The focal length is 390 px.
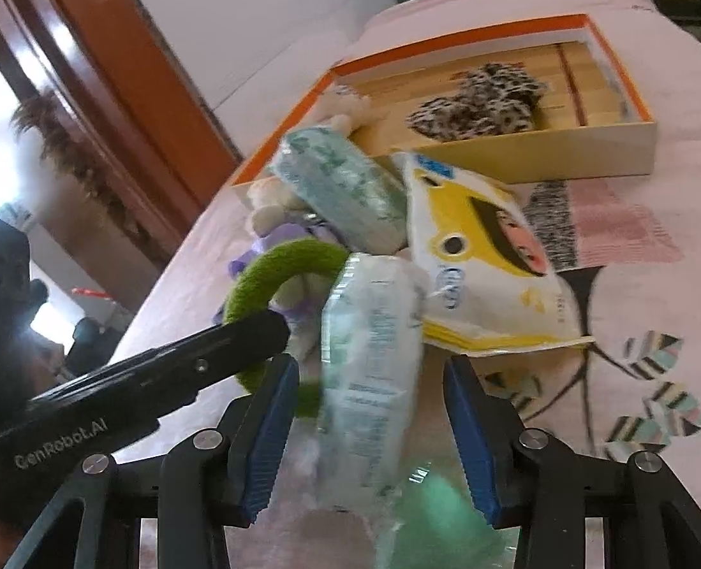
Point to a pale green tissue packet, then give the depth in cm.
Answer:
[374, 355], 10.6 cm

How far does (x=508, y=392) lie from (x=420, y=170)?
0.105 m

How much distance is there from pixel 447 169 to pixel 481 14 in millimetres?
465

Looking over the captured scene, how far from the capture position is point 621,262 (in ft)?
0.490

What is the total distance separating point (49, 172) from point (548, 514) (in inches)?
24.96

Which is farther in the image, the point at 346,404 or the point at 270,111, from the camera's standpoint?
the point at 270,111

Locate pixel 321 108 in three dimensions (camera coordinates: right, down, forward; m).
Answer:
(-0.027, -0.153, 0.319)

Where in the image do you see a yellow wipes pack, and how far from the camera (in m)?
(482, 259), 0.138 m

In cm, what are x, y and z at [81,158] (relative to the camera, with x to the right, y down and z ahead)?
(-34.5, -15.2, 39.6)

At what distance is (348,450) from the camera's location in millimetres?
107

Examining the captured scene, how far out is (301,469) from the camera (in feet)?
0.517

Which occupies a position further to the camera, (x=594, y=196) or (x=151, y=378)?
(x=594, y=196)

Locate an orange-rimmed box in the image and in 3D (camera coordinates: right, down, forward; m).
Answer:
[603, 144], at (0.133, -0.072, 0.166)

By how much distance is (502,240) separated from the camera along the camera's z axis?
0.155 metres

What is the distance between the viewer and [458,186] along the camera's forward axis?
178 mm

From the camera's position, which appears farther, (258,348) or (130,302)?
(130,302)

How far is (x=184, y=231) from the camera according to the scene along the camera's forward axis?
438 mm

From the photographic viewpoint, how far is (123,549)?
0.185 ft

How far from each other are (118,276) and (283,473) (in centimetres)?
65.9

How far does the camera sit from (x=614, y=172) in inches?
6.96
